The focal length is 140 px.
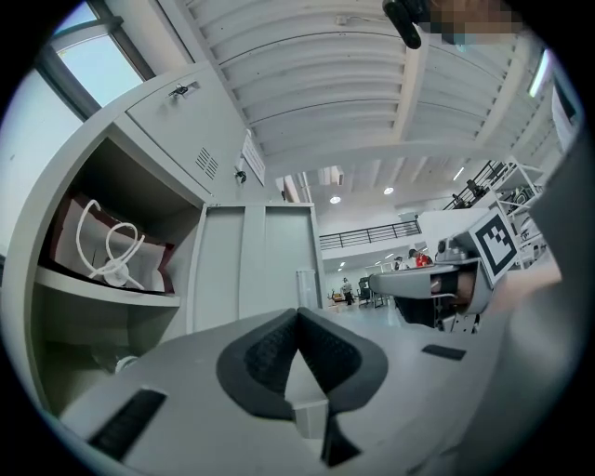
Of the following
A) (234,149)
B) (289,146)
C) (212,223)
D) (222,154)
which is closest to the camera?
(212,223)

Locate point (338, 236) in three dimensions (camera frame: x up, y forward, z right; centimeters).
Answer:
(-3.2, 670.8, 209.7)

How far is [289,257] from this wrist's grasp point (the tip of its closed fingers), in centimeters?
17.3

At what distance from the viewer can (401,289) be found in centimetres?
12.4

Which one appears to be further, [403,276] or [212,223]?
[212,223]

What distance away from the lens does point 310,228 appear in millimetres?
309

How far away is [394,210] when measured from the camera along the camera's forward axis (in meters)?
6.194

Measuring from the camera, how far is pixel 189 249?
27.8cm

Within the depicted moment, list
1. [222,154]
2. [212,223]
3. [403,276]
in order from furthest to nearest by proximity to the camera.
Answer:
1. [222,154]
2. [212,223]
3. [403,276]

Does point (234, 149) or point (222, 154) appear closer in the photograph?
point (222, 154)

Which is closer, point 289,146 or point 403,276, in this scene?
point 403,276

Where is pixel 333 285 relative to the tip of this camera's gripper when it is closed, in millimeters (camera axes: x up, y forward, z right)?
(-2284, 6114, 1726)

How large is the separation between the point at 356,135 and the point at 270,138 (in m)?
1.088

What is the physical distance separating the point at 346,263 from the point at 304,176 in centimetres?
437.0

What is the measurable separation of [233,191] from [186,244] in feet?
0.683

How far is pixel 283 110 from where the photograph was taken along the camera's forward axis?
47.31 inches

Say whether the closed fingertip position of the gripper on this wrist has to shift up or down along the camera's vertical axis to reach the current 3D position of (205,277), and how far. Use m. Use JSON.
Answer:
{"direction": "down", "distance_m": 0.031}

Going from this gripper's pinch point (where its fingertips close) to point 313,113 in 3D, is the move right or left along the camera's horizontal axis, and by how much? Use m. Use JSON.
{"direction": "right", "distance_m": 0.187}

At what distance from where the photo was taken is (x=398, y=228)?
615.6 centimetres

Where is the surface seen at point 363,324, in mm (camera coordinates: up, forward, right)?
(-48, 63, 36)

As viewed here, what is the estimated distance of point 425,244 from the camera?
5564 millimetres

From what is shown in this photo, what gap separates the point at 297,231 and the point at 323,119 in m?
1.696

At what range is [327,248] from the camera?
672.5 centimetres

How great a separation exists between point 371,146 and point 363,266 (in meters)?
5.880

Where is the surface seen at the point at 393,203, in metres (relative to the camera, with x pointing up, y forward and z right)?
(1.666, 6.179, 4.941)

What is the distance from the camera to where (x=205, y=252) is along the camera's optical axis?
26.6 centimetres

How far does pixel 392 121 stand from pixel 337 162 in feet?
3.044
